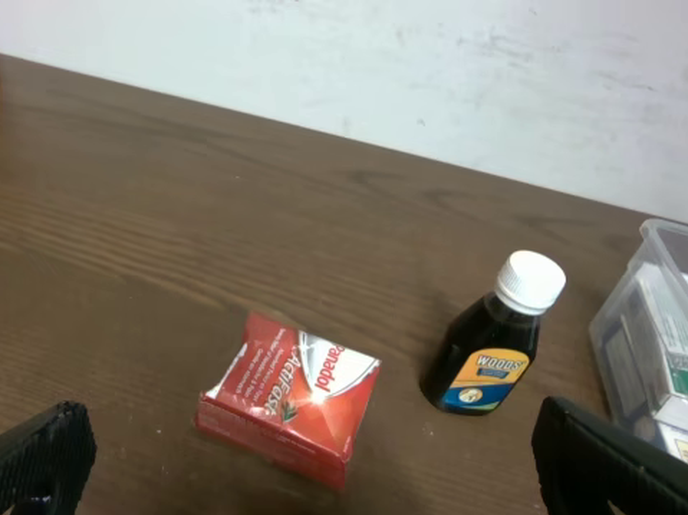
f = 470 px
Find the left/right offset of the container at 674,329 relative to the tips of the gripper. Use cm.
Maybe 24.2 cm right.
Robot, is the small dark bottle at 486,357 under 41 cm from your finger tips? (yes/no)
Yes
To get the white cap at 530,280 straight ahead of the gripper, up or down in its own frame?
In the tool frame, pointing straight at the white cap at 530,280 requires the gripper to move down.
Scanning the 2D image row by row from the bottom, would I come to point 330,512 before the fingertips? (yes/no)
Yes.
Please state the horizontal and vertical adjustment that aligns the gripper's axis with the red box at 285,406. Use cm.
To center the red box at 285,406 on the tool axis, the gripper moves 0.8 cm left and 10.3 cm down.
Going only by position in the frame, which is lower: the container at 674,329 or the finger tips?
In the frame, the finger tips appear lower than the container at 674,329.
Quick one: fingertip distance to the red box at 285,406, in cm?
The fingertips are 15.3 cm from the red box at 285,406.
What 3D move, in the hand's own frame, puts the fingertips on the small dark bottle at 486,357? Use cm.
The fingertips will meet the small dark bottle at 486,357 after a gripper-frame move of 10.4 cm right, 9.3 cm down and 14.1 cm forward.
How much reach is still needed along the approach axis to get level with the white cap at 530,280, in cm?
About 13.4 cm, forward only.
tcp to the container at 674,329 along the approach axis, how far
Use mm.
Approximately 179 mm.
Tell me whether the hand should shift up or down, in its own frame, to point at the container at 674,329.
In gripper coordinates, the vertical direction toward the container at 674,329 is down.
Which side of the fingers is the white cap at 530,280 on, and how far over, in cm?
It's 11.5 cm right.
